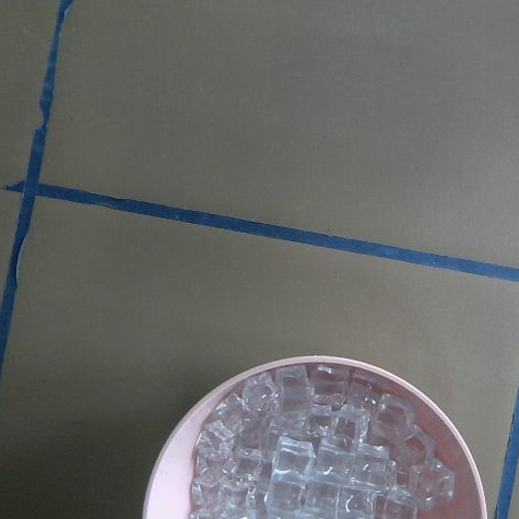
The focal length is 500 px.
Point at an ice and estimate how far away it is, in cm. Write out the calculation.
Pixel: (431, 478)
Endpoints: (411, 491), (453, 477)
Size in the image = sqrt((453 - 411)^2 + (491 - 477)^2) = 44 px
True size: about 3.1 cm
Distance from the camera = focal length * true size / size in the image = 500 * 3.1 / 44 = 35.2 cm
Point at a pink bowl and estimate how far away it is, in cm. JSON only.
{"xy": [166, 507], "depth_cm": 31.9}
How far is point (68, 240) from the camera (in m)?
0.391
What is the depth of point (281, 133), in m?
0.392
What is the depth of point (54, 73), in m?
0.389
